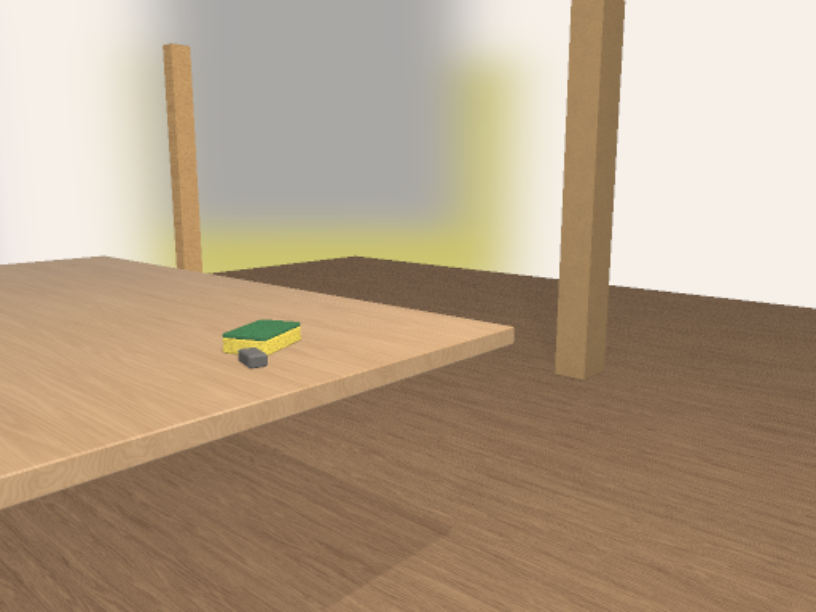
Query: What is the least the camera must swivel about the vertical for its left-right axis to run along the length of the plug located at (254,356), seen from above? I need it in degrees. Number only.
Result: 58
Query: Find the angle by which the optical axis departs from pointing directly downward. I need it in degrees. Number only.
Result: 79
